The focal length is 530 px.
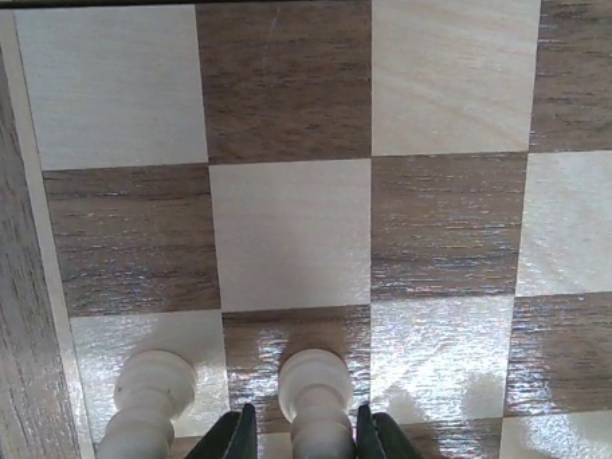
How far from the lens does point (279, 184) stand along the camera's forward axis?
0.100 metres

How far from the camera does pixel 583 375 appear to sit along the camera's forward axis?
115mm

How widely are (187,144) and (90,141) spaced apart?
18 mm

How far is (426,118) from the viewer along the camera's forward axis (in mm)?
99

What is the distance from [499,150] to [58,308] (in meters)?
0.092

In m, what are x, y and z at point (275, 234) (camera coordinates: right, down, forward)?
(-0.006, 0.001, 0.103)

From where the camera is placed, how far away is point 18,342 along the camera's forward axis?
4.14 inches

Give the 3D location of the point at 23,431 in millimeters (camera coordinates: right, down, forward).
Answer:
(-61, 44, 110)

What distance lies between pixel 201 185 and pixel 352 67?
0.035 m

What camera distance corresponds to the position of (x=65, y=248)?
0.331ft

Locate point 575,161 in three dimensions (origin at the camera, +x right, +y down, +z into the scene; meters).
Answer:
(0.052, -0.013, 0.103)

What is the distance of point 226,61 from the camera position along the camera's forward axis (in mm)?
94

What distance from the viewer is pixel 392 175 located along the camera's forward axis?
101 millimetres

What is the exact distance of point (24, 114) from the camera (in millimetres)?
95

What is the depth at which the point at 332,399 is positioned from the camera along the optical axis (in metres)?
0.098

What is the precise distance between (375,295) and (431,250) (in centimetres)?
1.5

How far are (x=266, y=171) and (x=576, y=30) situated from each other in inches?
2.44

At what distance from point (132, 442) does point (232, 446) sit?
21 millimetres
